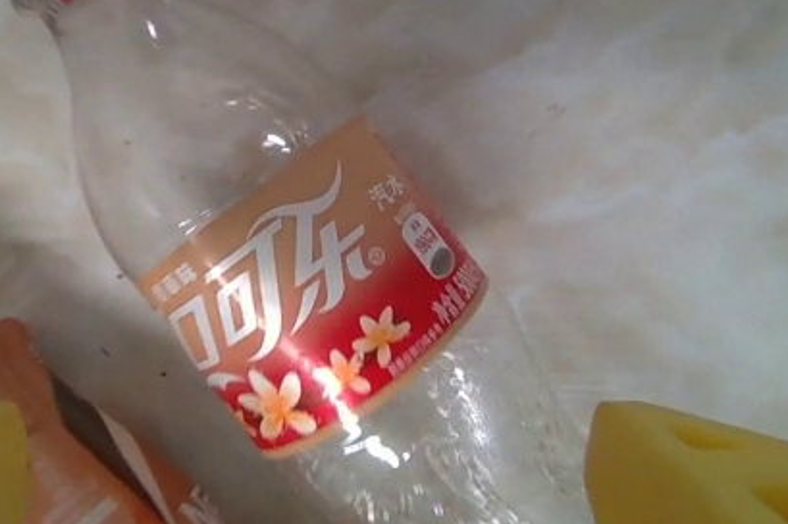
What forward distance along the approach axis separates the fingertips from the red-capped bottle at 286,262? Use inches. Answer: 1.8 in
